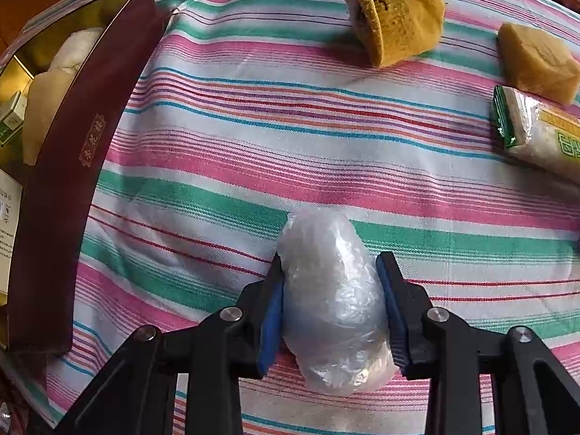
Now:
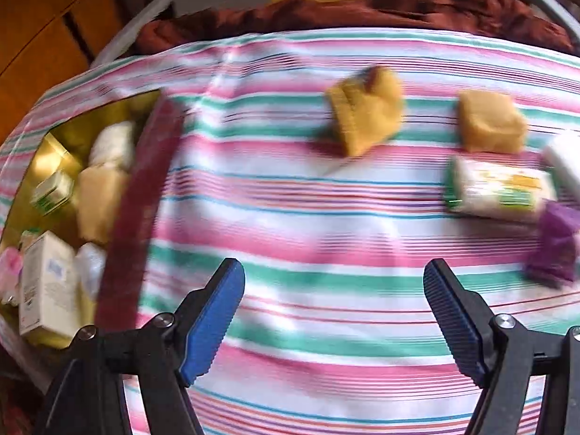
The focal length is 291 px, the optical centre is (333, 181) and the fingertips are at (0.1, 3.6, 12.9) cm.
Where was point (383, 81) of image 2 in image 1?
out of view
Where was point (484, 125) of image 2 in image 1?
[539, 60]
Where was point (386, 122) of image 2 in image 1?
[423, 33]
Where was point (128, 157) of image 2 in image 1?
[85, 60]
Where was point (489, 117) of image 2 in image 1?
[542, 53]
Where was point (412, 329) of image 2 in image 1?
[455, 304]
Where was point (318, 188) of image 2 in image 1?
[331, 100]
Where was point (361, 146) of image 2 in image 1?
[390, 56]
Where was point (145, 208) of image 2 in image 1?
[97, 121]
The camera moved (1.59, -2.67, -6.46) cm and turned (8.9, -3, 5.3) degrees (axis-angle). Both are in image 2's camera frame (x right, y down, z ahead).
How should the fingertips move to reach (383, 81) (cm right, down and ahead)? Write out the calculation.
In image 1: out of view, so can't triangulate
Depth by eye ~ 23.4 cm
Right of the camera ~ 4.2 cm
Down from the camera ~ -8.5 cm
Offset = (right, down, depth) - fingertips = (4.2, -8.5, 23.4) - (0.1, 3.6, 12.9) = (4.1, -12.1, 10.5) cm
Between the fingers? no
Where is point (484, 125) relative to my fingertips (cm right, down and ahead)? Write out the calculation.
In image 1: (539, 60)
Lens distortion: too large to triangulate
Depth by eye ~ 22.5 cm
Right of the camera ~ 13.2 cm
Down from the camera ~ -4.9 cm
Offset = (right, down, depth) - fingertips = (13.2, -4.9, 22.5) - (0.1, 3.6, 12.9) = (13.1, -8.5, 9.6) cm
Between the fingers? no
